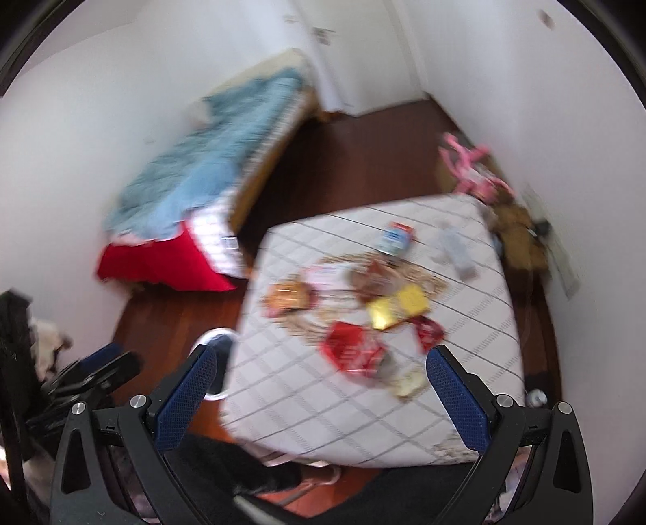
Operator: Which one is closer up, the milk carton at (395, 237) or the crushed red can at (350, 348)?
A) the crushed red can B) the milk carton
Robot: A
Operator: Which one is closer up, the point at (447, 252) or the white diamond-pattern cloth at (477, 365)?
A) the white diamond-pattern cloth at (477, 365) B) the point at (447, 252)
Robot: A
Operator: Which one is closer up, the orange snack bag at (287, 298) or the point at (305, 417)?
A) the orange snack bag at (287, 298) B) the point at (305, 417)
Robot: B
